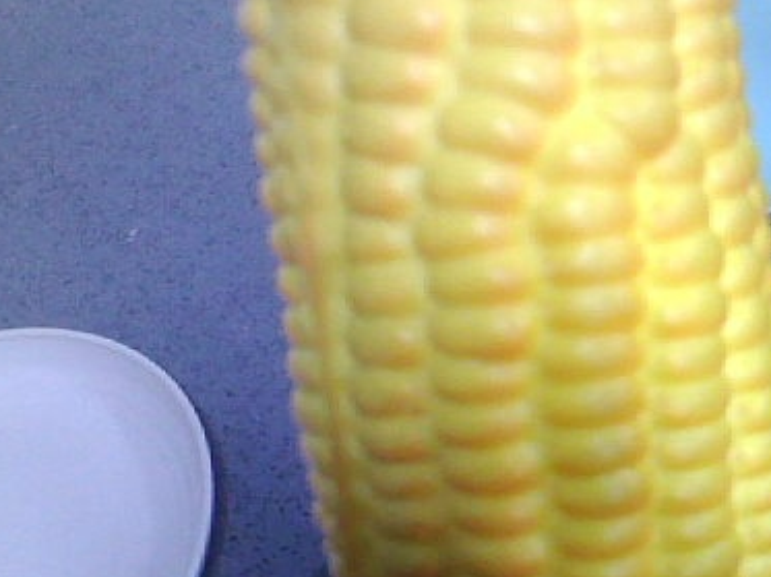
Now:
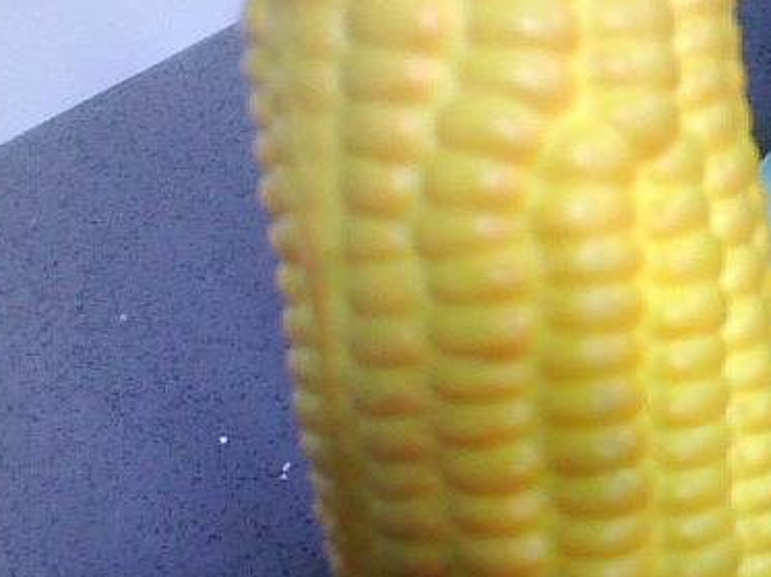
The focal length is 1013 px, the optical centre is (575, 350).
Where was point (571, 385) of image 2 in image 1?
moved
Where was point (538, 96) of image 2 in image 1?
moved
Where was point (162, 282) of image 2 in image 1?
[44, 99]
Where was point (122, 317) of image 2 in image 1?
[9, 124]
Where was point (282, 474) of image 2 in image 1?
[126, 234]
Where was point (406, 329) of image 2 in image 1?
moved
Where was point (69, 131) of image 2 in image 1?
out of view
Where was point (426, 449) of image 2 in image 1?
moved
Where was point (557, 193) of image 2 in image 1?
moved
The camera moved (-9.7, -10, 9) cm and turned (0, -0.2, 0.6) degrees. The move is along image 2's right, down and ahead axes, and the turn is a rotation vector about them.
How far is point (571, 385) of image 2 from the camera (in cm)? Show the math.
Same point in image 1: it moved, so can't triangulate
Estimated depth: about 8.5 cm
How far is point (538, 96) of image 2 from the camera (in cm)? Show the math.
Same point in image 1: it moved, so can't triangulate
Estimated depth: about 8.2 cm
